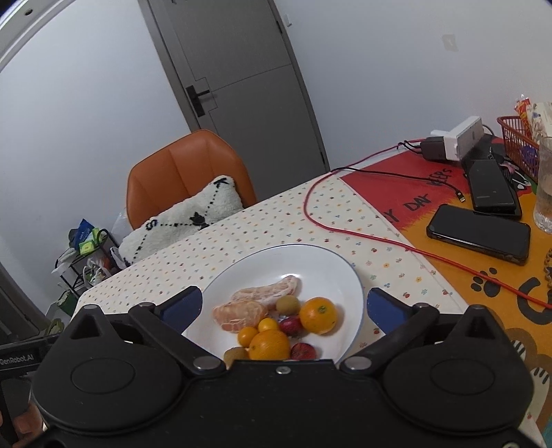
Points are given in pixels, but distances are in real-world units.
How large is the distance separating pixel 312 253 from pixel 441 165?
0.361 meters

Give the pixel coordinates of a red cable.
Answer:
(380,239)

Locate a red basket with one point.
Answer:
(518, 141)

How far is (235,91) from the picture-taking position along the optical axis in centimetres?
162.2

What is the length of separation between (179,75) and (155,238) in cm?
130.1

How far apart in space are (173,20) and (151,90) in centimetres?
55.3

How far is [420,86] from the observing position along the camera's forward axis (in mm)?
711

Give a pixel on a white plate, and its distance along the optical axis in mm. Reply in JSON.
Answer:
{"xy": [311, 257], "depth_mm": 327}

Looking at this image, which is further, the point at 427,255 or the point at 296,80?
the point at 296,80

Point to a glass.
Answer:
(545, 186)

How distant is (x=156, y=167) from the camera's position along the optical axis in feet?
2.908

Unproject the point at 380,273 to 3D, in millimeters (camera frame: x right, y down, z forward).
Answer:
(121, 58, 304)

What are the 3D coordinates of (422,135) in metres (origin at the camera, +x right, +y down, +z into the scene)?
(0.532, -0.350, 0.836)

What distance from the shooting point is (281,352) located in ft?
0.744

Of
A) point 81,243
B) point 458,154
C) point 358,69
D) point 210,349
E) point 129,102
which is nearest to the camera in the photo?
point 210,349

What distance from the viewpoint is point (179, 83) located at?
4.849ft

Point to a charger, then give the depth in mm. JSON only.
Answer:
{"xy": [455, 138], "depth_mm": 387}

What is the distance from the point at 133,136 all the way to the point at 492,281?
79.56 inches

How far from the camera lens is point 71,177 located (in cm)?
150.3

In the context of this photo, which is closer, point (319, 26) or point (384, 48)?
point (384, 48)

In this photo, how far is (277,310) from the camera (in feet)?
0.939

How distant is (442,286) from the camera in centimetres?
24.8
